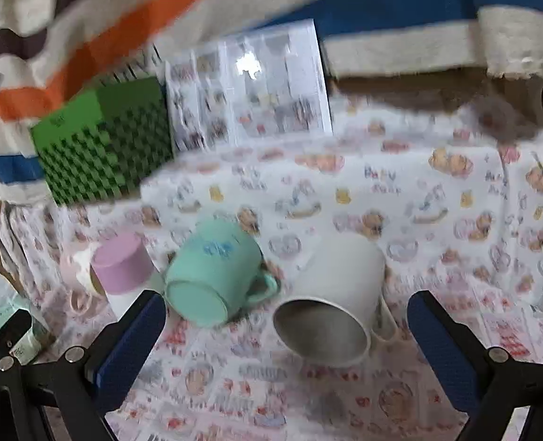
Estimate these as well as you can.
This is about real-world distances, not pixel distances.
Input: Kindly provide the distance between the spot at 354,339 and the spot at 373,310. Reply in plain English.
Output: Somewhere around 4.3 centimetres.
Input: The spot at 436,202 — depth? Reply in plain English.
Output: About 25.8 centimetres.
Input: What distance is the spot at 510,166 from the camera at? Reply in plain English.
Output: The spot at 510,166 sits about 21.5 centimetres away.
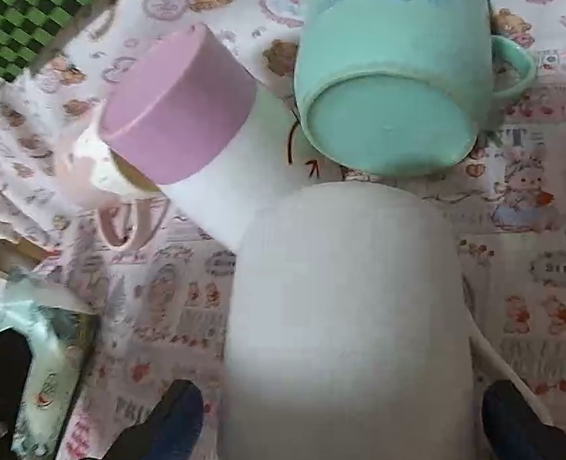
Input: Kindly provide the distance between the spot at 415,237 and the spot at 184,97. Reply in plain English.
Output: Somewhere around 9.6 centimetres.
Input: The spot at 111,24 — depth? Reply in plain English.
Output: About 22.5 centimetres.
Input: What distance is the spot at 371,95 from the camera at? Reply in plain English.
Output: The spot at 371,95 sits about 14.5 centimetres away.
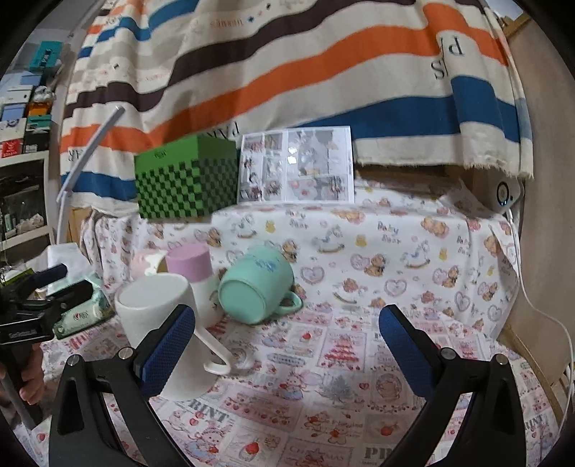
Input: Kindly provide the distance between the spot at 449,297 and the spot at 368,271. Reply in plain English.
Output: Somewhere around 15.7 centimetres.
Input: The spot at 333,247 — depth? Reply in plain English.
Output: About 31.5 centimetres.
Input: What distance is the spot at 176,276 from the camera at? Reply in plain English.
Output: The spot at 176,276 sits about 18.6 centimetres away.
